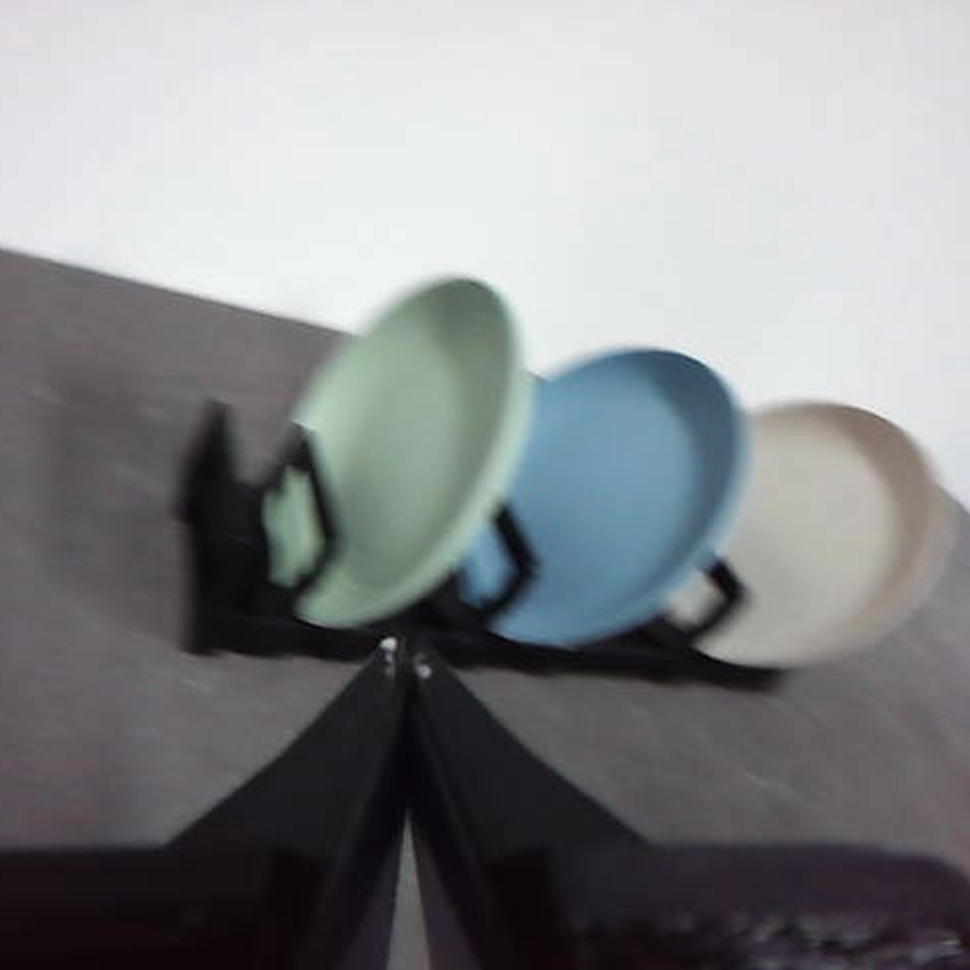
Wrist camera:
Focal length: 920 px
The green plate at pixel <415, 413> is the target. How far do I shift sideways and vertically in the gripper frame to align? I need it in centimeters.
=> Right 0.6 cm; down 7.0 cm.
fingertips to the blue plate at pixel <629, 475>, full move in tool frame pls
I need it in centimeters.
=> Right 13.4 cm; down 11.5 cm; forward 40.3 cm.
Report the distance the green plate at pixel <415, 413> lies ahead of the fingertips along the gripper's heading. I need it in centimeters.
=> 38.4 cm.
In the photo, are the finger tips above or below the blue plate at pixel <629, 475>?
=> Below.
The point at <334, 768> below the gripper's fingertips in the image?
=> Yes.
